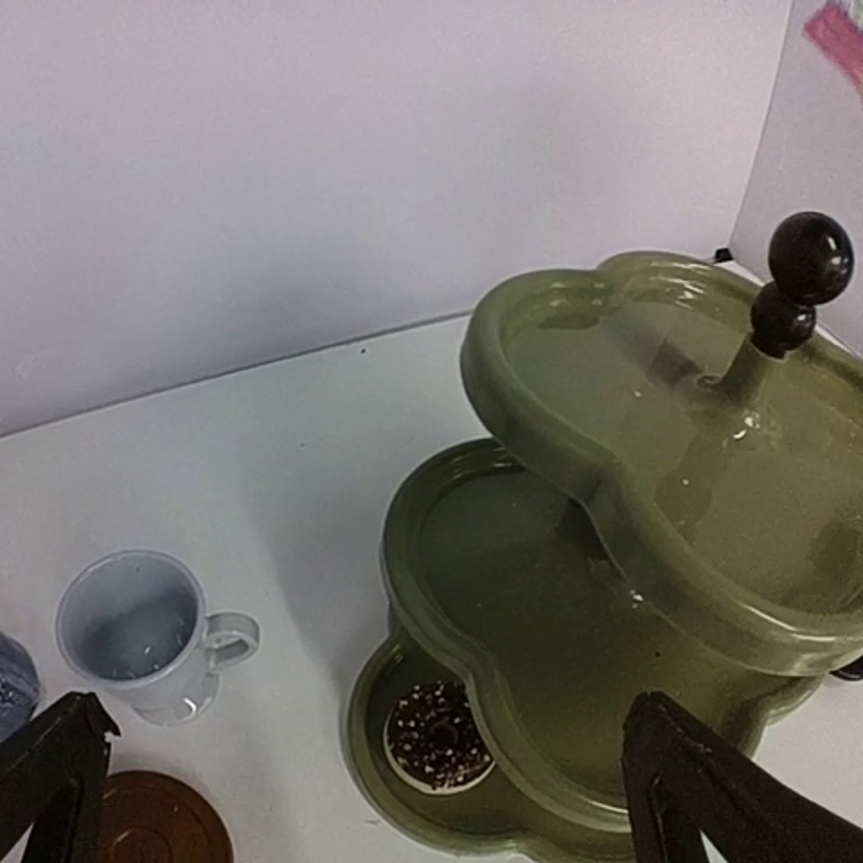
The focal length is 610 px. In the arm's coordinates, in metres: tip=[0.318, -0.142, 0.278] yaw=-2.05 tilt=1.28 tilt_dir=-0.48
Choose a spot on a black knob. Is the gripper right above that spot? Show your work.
Black knob: at (806, 270)
Where the gripper would land: below the picture
Error right in the picture ≈ 0.131 m
Error up in the picture ≈ 0.108 m
Picture right, in the arm's axes = (cos(yaw), sin(yaw)) = (cos(-2.05), sin(-2.05)) = (-0.461, -0.887)
Picture up, in the arm's axes = (-sin(yaw), cos(yaw)) = (0.887, -0.461)
Move = error right × picture right + error up × picture up = 0.131 × (-0.461, -0.887) + 0.108 × (0.887, -0.461) = (0.035, -0.166) m
Target = tip + move = (0.318, -0.142) + (0.035, -0.166) = (0.353, -0.308) m
Distance to move = √(0.035² + (-0.166)²) = 0.170 m
Lined up (within 0.02 m)? 0.170 ≥ 0.02, so no
